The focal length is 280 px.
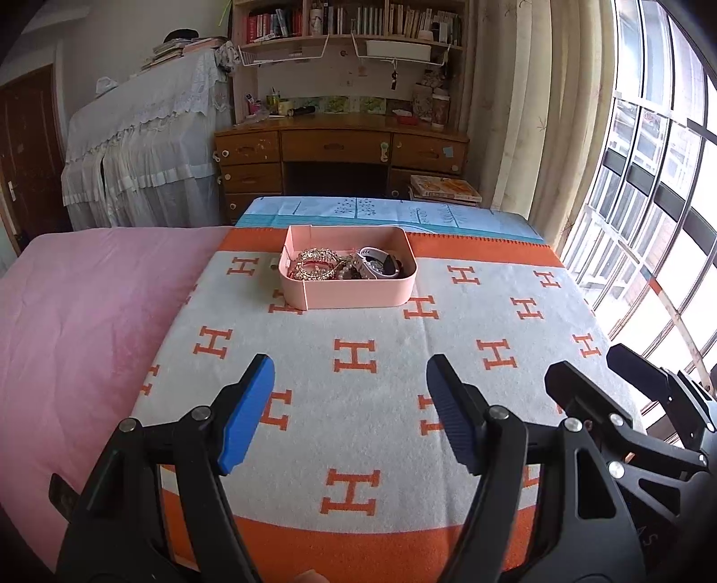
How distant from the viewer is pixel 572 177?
0.44 metres

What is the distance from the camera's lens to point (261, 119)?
49.66 inches

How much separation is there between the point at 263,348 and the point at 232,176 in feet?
4.00

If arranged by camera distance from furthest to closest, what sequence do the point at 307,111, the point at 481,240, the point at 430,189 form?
the point at 307,111 → the point at 430,189 → the point at 481,240

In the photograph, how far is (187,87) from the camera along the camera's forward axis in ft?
3.17

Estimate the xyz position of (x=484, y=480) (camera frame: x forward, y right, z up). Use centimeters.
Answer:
(5.0, 3.4, -5.0)

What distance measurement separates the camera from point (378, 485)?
194mm

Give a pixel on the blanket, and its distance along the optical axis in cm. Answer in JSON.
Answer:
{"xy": [358, 403], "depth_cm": 25.8}

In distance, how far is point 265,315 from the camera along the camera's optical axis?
344 millimetres

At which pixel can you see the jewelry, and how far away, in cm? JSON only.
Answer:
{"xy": [345, 265], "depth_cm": 39.7}

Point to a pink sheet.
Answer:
(80, 323)

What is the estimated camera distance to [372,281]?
32.9 centimetres

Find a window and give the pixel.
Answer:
[649, 189]

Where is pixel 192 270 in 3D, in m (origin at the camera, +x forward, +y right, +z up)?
(0.606, -0.399, 0.027)

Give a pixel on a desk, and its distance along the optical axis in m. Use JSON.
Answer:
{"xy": [340, 148], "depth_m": 1.122}

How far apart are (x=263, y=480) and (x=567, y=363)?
9.81 inches

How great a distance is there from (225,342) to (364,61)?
1.67 metres

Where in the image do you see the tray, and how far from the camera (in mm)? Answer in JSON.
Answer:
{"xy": [358, 292], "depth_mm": 339}

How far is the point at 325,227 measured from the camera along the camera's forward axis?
42.1 centimetres

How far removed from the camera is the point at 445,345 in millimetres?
313

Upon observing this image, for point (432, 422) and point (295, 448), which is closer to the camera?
point (295, 448)

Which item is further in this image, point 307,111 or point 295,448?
point 307,111

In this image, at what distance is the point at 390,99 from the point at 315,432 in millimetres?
1708
